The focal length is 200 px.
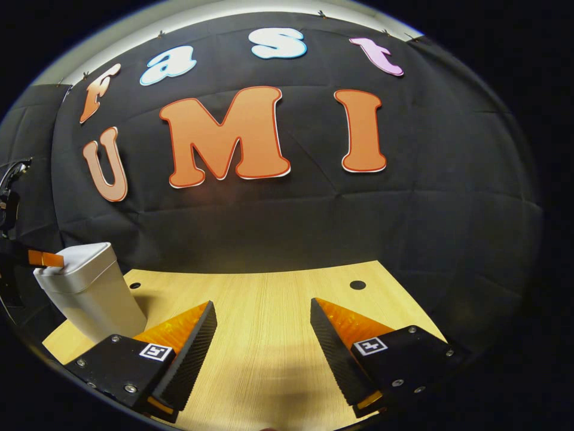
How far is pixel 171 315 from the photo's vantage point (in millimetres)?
403

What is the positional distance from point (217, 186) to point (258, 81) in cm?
39.4

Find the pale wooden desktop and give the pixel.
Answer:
[260,335]

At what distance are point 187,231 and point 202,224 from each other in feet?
0.227

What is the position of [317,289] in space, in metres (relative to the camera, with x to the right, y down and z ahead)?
(0.105, 0.261, 0.558)

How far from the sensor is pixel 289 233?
1.991 feet

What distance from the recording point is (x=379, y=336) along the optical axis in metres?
0.074

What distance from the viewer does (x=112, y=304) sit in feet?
0.794

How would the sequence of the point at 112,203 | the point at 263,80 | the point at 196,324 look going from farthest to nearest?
the point at 112,203
the point at 263,80
the point at 196,324

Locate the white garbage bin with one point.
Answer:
[90,293]

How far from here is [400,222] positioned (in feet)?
2.060

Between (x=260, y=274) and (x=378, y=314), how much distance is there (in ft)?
1.409

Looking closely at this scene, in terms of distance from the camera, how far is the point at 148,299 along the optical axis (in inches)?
17.78

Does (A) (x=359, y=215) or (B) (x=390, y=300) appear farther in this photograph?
(A) (x=359, y=215)

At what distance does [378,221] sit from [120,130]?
99.5 cm

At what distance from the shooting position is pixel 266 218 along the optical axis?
22.83 inches

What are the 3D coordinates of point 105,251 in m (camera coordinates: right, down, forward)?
(-0.394, 0.090, 0.271)

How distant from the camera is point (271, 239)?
60.8cm

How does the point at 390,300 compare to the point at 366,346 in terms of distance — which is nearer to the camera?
the point at 366,346

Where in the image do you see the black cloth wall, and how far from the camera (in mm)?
[410,227], 639 mm
